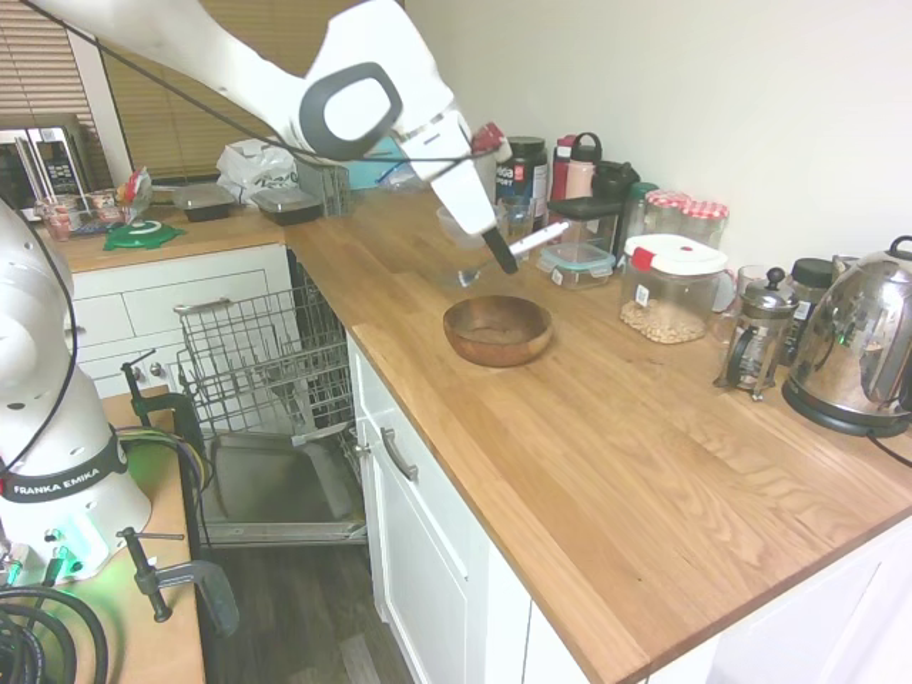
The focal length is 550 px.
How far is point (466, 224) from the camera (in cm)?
61.6
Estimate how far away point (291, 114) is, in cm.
59.2
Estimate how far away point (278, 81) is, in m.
0.644
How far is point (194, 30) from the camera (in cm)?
56.3
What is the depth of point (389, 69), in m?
0.581
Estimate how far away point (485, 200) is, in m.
0.606
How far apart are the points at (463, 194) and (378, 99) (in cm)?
13.0
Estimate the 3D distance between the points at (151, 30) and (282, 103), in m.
0.160
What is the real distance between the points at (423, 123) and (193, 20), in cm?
24.8
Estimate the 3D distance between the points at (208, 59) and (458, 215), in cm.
31.6
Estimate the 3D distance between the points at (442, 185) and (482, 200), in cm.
4.6
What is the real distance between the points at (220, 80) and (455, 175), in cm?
28.4
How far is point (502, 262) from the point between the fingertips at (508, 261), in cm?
1.3
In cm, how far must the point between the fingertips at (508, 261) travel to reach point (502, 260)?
1.5
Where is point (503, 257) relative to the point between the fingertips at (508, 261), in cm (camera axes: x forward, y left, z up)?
-1.5, 0.7, 0.4
